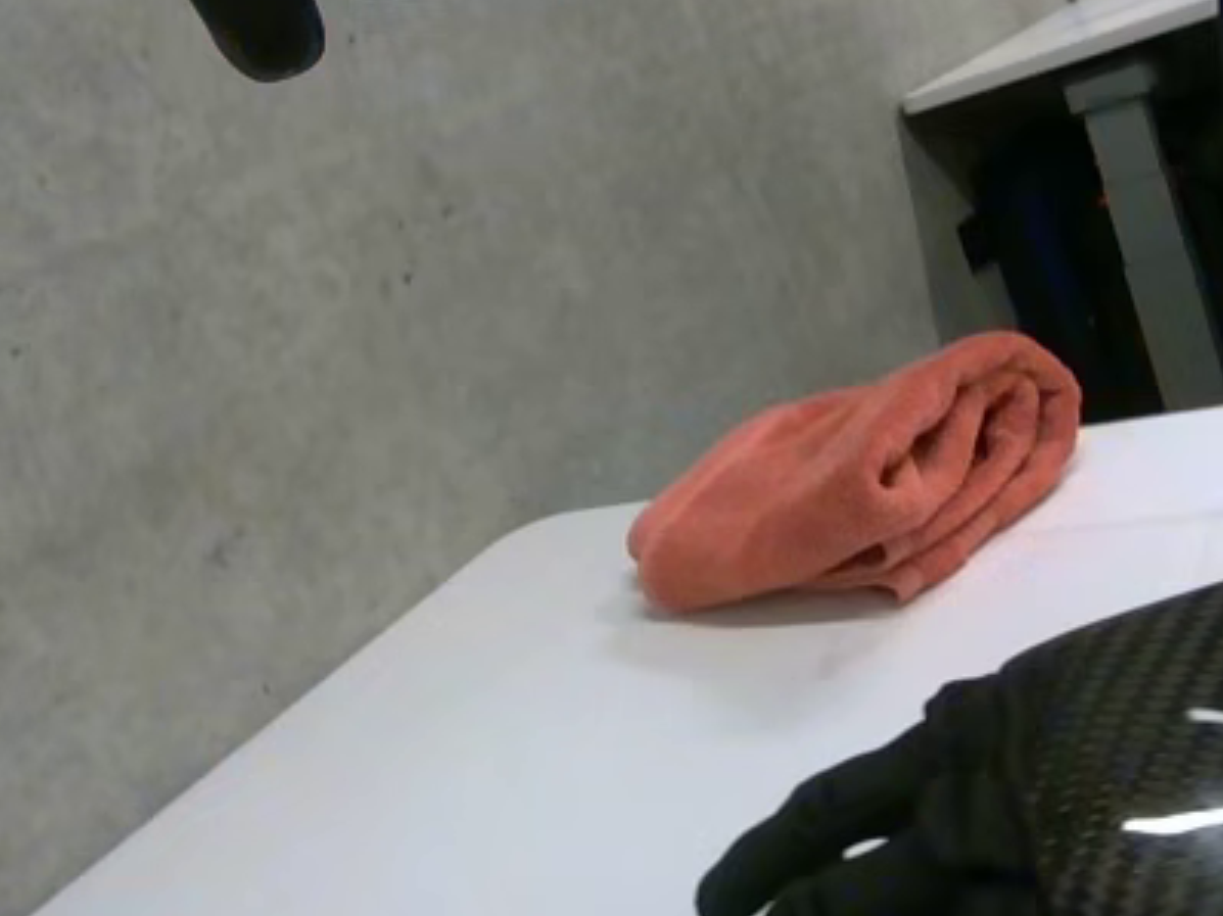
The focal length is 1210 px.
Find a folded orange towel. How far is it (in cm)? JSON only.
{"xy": [881, 476], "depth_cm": 55.4}
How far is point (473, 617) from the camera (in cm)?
77.3
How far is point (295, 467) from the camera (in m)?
0.783
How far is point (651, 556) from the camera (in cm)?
64.3
